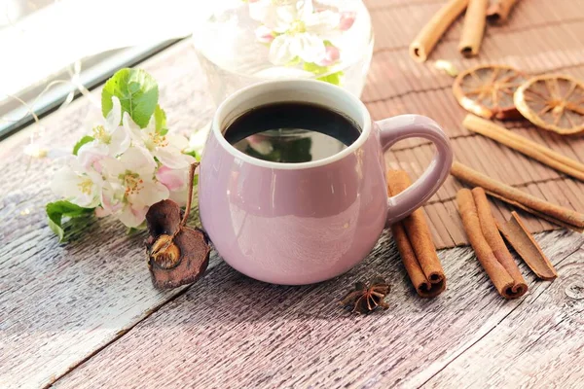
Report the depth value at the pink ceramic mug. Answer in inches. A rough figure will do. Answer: 18 in
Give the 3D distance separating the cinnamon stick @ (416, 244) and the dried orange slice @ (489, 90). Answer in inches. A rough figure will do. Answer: 6 in
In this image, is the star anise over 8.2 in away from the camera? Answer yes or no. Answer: Yes
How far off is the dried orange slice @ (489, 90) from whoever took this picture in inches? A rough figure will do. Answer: 25 in
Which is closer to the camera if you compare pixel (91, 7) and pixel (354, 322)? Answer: Pixel (354, 322)
